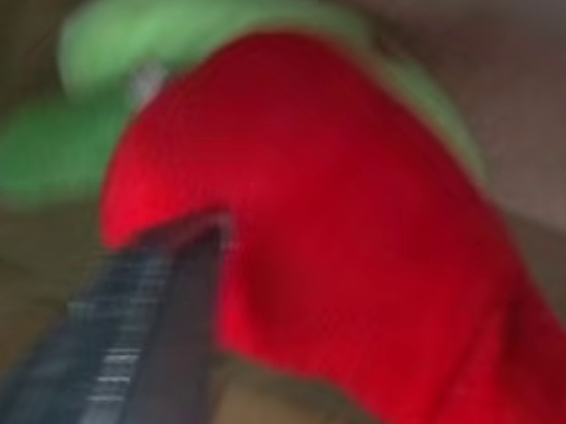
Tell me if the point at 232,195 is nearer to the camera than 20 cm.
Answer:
Yes
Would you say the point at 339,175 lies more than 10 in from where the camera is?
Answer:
No
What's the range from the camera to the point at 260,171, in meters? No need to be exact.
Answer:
0.13 m
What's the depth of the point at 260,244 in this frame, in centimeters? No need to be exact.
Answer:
13 cm
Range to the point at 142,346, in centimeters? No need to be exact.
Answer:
7 cm
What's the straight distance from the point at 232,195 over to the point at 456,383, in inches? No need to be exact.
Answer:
2 in
